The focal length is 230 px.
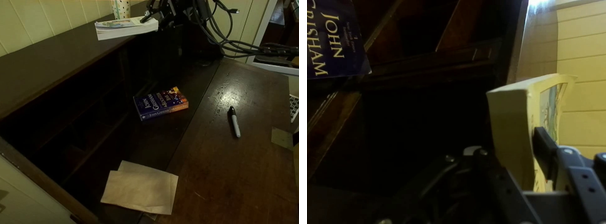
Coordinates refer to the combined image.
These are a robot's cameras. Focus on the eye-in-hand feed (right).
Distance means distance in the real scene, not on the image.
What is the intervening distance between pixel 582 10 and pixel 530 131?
27.73 inches

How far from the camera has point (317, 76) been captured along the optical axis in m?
0.284

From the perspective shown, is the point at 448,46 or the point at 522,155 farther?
the point at 448,46

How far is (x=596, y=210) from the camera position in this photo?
7.2 centimetres

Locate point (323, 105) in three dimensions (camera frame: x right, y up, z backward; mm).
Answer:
(-175, 9, -316)

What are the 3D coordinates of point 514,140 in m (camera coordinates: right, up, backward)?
(0.035, -0.017, -0.136)

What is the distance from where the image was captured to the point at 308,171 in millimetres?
292

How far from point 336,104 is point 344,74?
47mm

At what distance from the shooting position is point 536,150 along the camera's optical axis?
151mm

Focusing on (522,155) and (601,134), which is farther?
(601,134)

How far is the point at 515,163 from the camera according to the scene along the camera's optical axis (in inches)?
5.46

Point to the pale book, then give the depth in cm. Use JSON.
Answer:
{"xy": [512, 121], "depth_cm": 13.3}

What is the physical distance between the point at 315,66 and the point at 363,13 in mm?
143

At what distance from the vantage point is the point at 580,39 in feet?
1.985

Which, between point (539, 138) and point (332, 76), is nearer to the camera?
point (539, 138)

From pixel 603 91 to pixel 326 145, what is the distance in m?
0.535

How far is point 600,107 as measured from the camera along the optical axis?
0.469 m

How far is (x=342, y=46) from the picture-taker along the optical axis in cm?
31.4
